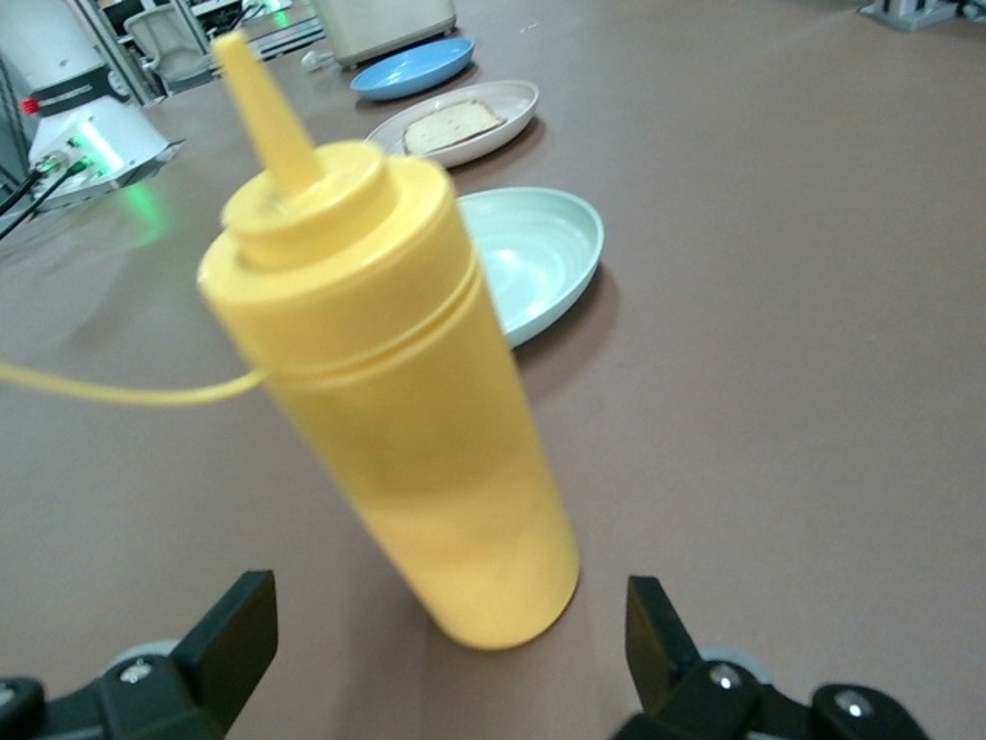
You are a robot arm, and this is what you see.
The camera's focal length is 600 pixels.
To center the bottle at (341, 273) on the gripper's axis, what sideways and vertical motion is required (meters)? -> Just 0.020 m left and 0.084 m up.
